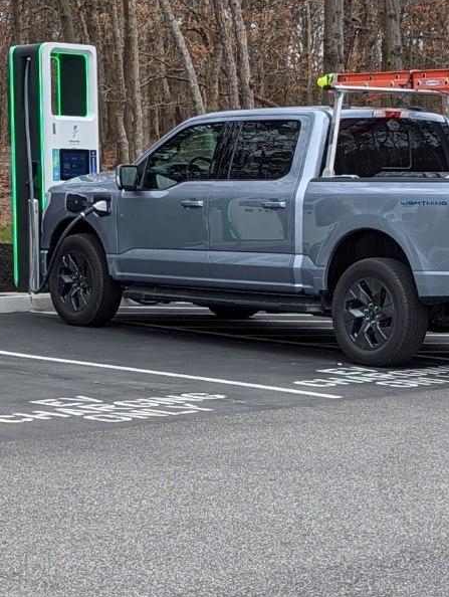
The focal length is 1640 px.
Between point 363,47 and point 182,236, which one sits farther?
point 363,47

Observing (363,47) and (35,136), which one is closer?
(35,136)

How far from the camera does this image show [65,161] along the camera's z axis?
17.9m

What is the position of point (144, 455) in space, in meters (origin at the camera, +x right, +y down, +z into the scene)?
(-0.45, 0.89, 9.29)

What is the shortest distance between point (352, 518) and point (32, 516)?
1.50m

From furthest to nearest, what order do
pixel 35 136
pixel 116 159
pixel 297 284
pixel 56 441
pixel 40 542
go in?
1. pixel 116 159
2. pixel 35 136
3. pixel 297 284
4. pixel 56 441
5. pixel 40 542

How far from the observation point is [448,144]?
14.4 meters

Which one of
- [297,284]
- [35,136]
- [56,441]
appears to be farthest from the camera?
[35,136]

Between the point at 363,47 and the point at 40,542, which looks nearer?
the point at 40,542

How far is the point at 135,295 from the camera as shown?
600 inches

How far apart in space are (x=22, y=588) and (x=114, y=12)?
1199 inches

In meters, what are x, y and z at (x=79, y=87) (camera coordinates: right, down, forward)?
(-1.58, -2.30, 18.04)

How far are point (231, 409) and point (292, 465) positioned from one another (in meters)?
1.99

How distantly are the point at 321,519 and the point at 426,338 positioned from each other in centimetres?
778

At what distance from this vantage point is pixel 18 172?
58.4 feet

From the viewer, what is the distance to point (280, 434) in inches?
393

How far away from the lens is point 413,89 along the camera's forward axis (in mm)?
13880

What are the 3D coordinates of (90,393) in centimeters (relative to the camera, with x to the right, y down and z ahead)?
(-94, 67, 1165)

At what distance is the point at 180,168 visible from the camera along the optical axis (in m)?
14.9

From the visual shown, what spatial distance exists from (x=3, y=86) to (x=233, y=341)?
1689 inches

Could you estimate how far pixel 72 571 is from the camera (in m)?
6.75

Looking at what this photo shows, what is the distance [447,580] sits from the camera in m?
6.58

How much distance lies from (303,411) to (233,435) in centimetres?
106
